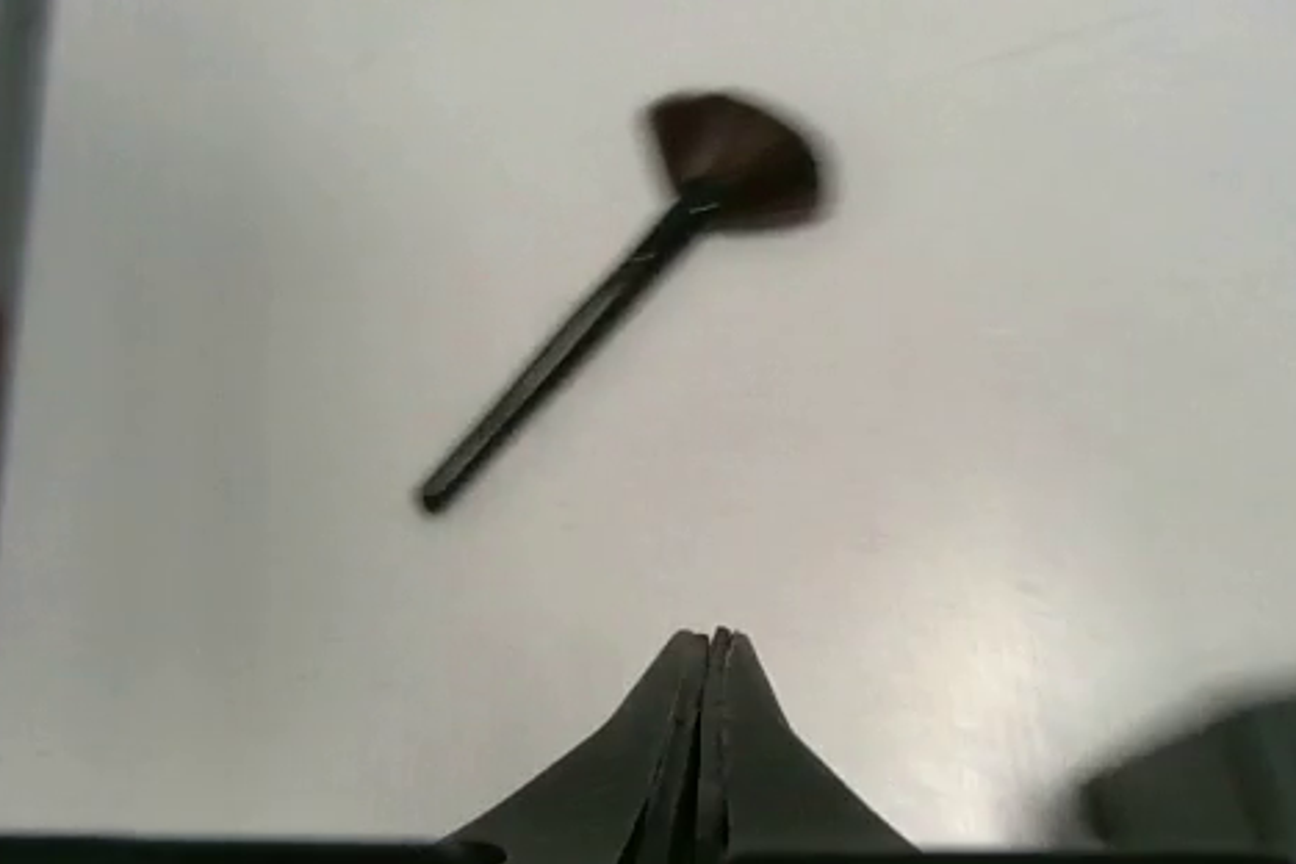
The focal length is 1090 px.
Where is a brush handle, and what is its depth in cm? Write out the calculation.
Position in the image: (599, 314)
Endpoints: (421, 505), (710, 195)
Size in pixels = √((710 - 421)² + (505 - 195)²) = 424 px
Physical size ≈ 14.4 cm
Depth = focal length · physical size / size in pixels = 1090 · 14.4 / 424 = 37.0 cm
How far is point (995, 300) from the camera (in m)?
0.362
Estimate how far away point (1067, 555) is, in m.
0.333
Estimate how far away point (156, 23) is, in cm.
43.0
